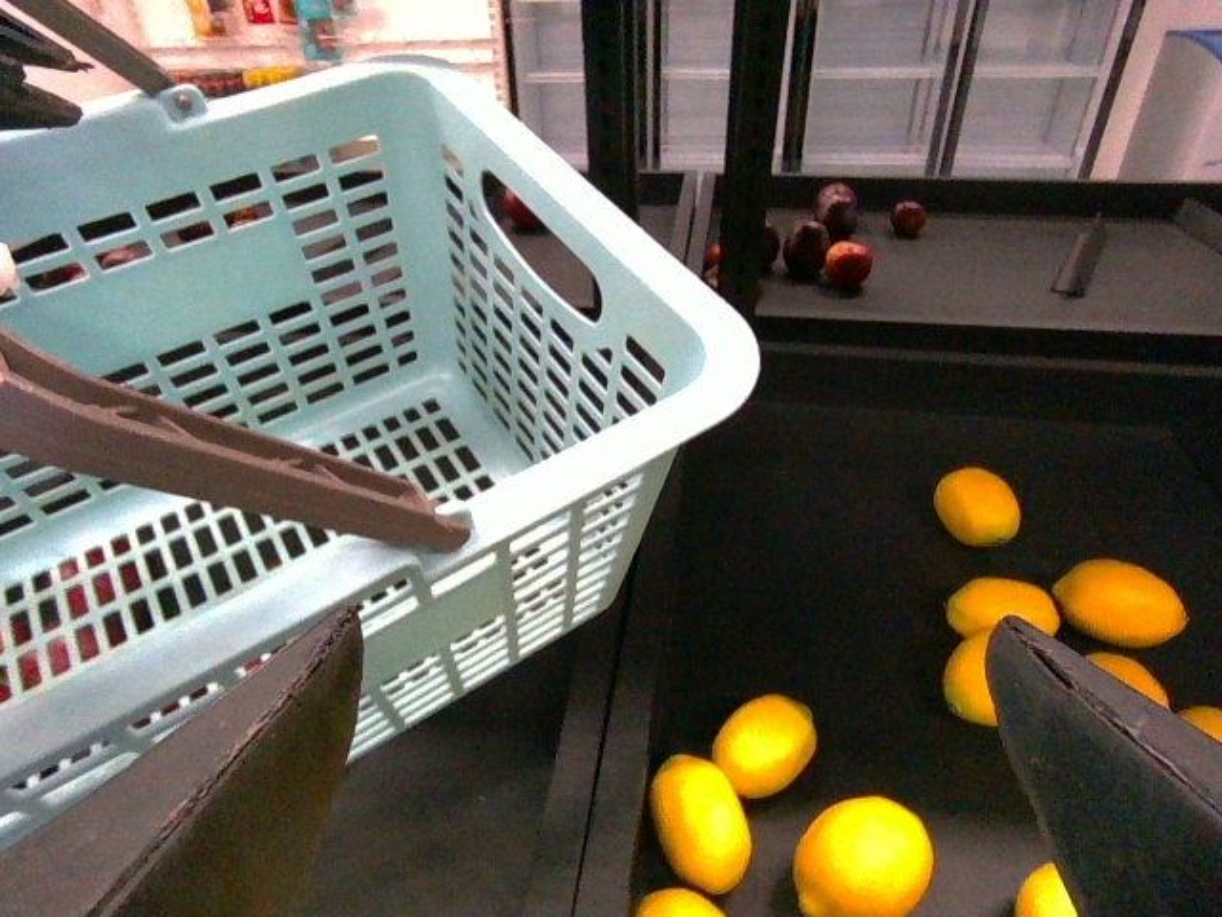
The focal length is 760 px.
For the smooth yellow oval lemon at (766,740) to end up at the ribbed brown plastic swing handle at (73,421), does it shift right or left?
Left.
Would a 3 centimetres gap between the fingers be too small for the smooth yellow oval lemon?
Yes.
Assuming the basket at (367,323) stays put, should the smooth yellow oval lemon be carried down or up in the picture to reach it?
Up.
